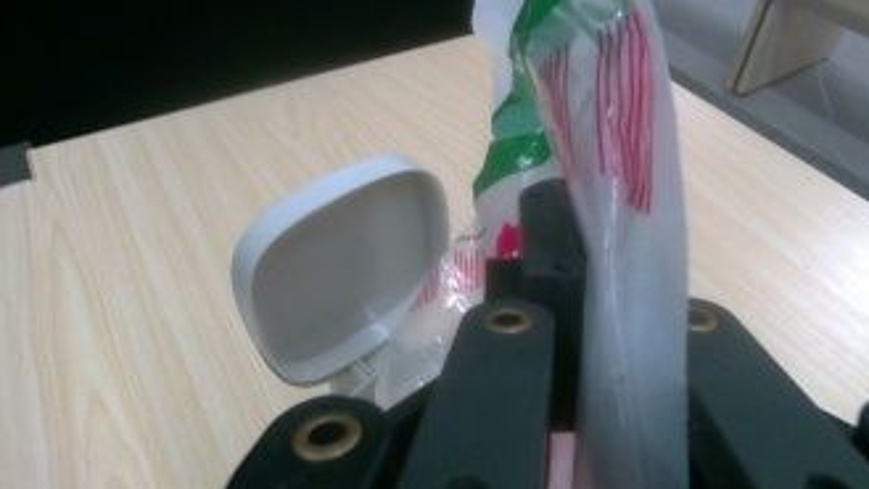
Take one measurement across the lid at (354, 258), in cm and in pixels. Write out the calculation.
Real size ≈ 7.4 cm
Edge pixels: (245, 321), (445, 207)
Apparent size = √((445 − 245)² + (321 − 207)²) = 230 px
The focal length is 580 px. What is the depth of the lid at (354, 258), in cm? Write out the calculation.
Distance from the camera = focal length × real size / apparent size = 580 × 7.4 / 230 = 18.7 cm
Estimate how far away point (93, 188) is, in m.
0.407
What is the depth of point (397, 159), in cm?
18.5
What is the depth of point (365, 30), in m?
0.775
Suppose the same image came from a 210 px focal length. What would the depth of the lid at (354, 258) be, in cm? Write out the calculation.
Distance from the camera = focal length × real size / apparent size = 210 × 7.4 / 230 = 6.8 cm
